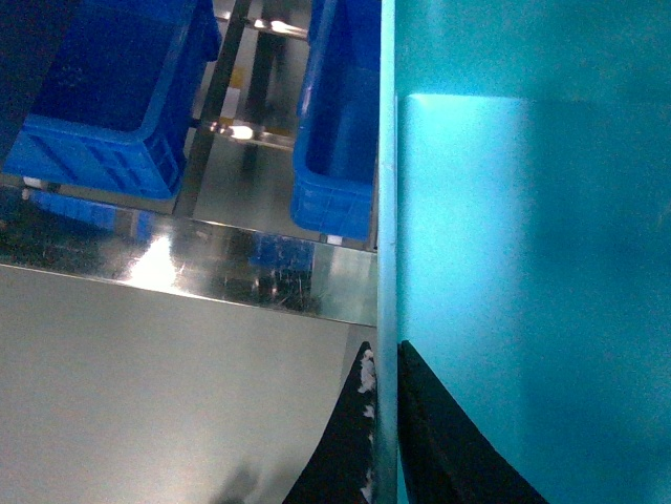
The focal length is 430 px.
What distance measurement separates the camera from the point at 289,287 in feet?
0.64

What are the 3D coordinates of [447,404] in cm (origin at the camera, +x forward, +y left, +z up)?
(7.6, -1.8, -2.6)

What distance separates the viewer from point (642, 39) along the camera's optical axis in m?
0.17

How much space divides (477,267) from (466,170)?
0.05 meters

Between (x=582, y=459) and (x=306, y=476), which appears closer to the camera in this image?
(x=306, y=476)

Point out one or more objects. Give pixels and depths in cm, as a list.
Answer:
- steel shelf (199, 258): 19.6 cm

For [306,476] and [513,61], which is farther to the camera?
[513,61]

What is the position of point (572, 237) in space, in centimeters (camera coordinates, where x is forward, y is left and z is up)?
(19.7, -10.6, 1.1)

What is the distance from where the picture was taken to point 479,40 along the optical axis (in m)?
0.18

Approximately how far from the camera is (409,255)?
193 millimetres

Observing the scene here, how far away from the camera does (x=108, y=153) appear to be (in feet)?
1.55

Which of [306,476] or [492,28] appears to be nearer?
[306,476]

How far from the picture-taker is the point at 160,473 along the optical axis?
80.6 centimetres

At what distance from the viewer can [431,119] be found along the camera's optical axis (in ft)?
0.69

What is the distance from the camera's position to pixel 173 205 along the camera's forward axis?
1.940 ft

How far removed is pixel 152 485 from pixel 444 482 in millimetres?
921

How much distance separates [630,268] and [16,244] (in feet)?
0.92

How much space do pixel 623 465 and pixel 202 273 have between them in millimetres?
200
